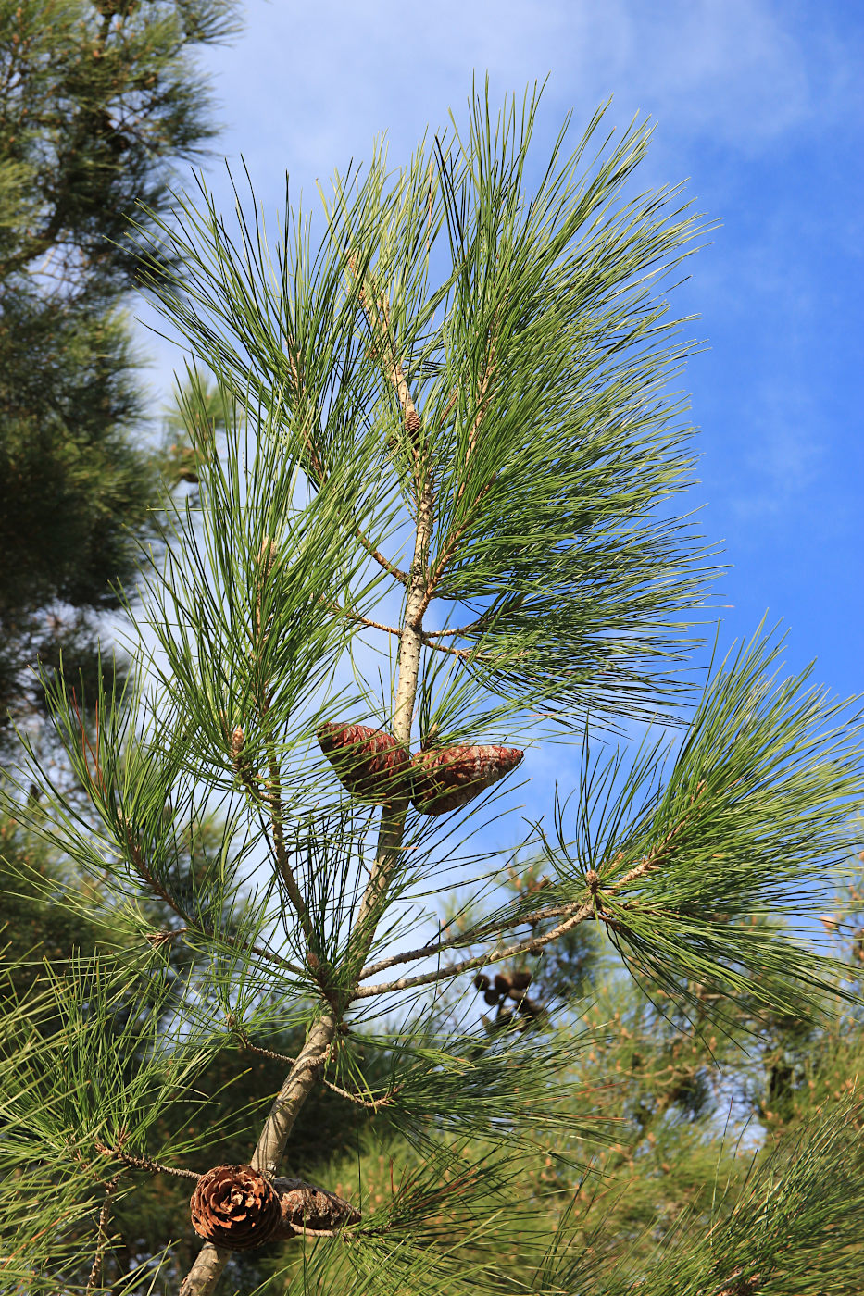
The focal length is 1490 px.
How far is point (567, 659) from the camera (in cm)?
105.9
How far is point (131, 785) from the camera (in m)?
0.935
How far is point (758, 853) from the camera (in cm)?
87.4
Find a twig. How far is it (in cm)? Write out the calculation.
Pixel: (524, 945)
Opposite edges: (356, 997), (701, 792)
Apparent size = √((701 − 356)² + (997 − 792)²) = 401 px
Physical size ≈ 24.1 cm
Depth = focal length × physical size ÷ apparent size = 1490 × 24.1 ÷ 401 = 89.5 cm
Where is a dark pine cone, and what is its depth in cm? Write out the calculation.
Pixel: (458, 774)
Opposite edges: (411, 797), (523, 752)
Apparent size = √((523 − 411)² + (797 − 752)²) = 121 px
Physical size ≈ 7.2 cm
Depth = focal length × physical size ÷ apparent size = 1490 × 7.2 ÷ 121 = 88.7 cm
